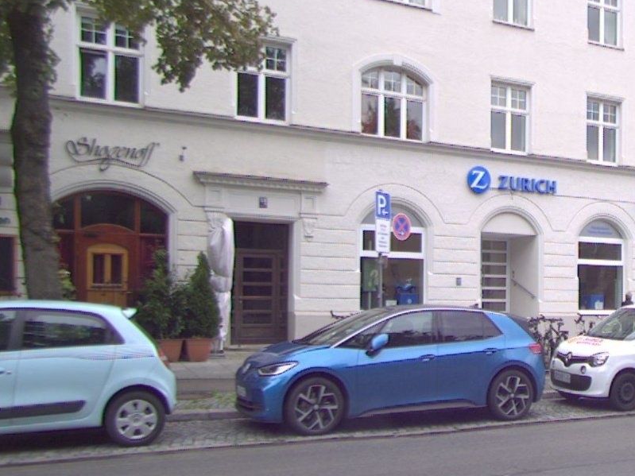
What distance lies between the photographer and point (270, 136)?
19.9 m

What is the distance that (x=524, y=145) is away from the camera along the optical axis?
72.7 feet

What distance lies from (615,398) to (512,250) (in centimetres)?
1224

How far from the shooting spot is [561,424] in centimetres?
947

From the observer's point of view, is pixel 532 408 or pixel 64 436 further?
pixel 532 408

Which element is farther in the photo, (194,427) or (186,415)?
(186,415)

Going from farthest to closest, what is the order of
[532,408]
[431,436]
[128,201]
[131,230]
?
[128,201]
[131,230]
[532,408]
[431,436]

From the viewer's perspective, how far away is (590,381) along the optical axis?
36.2 feet

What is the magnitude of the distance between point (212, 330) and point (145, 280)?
174 centimetres

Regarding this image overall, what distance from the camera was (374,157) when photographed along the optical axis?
2069 centimetres

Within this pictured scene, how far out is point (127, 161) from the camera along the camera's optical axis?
62.0 ft

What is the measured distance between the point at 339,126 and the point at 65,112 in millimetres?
6069

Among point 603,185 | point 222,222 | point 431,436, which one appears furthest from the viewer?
point 603,185

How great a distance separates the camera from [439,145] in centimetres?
2119

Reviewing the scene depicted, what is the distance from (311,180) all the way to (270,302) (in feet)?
10.0

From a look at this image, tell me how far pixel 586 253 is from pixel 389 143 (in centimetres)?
708

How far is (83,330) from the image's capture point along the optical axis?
10238 mm

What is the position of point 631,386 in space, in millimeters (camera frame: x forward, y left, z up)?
(11112, -4711, -2152)

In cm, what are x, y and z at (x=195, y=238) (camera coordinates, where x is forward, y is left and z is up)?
(1927, 269, -2)

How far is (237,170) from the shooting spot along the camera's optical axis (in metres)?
19.6

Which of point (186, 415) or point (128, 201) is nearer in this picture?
point (186, 415)

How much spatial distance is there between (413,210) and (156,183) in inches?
250

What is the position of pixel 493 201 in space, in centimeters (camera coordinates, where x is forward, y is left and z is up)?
(2164, -489, 102)
